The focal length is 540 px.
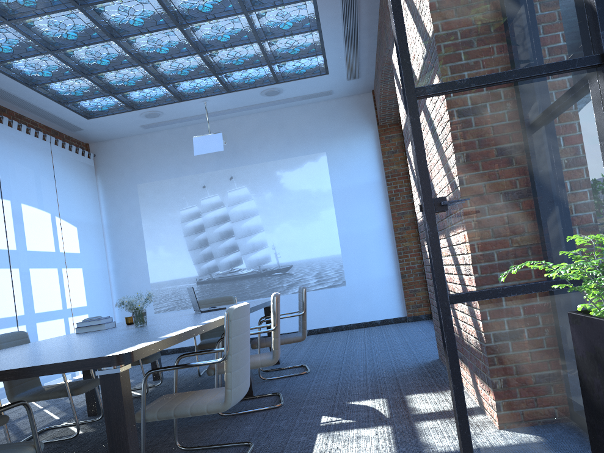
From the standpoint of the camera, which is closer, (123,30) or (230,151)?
(123,30)

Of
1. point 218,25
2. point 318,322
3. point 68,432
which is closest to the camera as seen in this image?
point 68,432

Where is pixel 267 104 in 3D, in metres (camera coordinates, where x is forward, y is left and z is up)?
(9.24, 0.58, 2.06)

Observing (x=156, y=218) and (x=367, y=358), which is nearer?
(x=367, y=358)

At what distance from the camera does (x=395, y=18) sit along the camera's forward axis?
220 cm

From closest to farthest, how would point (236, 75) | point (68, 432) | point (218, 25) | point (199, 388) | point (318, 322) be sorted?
point (68, 432)
point (199, 388)
point (218, 25)
point (236, 75)
point (318, 322)

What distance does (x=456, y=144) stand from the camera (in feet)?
7.11

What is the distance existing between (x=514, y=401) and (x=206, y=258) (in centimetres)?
793

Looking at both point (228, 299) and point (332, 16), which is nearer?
point (332, 16)

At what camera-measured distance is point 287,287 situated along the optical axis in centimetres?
939

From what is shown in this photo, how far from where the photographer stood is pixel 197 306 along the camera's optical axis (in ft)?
18.3

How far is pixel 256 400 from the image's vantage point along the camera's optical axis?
4.73 metres

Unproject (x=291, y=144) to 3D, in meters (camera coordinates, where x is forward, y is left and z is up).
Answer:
(9.56, 0.18, 1.43)

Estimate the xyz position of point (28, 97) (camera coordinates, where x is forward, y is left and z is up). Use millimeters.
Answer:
(7500, 3754, 1761)

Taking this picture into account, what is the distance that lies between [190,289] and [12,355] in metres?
2.35

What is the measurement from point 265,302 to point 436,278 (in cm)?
391

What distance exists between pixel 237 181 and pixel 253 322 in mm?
2515

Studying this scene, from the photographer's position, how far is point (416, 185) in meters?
5.17

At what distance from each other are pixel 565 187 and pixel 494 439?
1.01 m

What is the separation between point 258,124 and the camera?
9.66 meters

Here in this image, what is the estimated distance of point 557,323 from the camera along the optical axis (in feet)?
6.81

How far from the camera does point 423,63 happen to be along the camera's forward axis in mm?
2208

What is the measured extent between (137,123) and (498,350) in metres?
8.31
